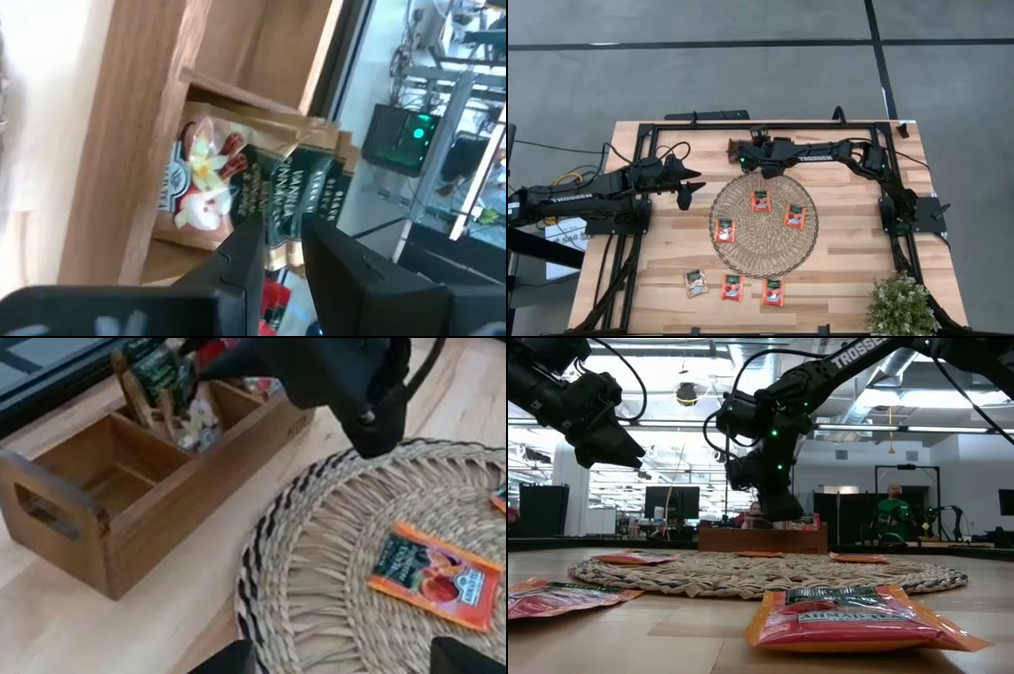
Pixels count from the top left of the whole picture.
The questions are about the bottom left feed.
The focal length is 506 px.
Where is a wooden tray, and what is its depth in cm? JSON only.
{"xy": [95, 525], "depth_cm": 22.7}
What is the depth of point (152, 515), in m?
0.258
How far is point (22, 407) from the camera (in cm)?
34.4
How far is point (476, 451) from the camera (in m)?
0.426
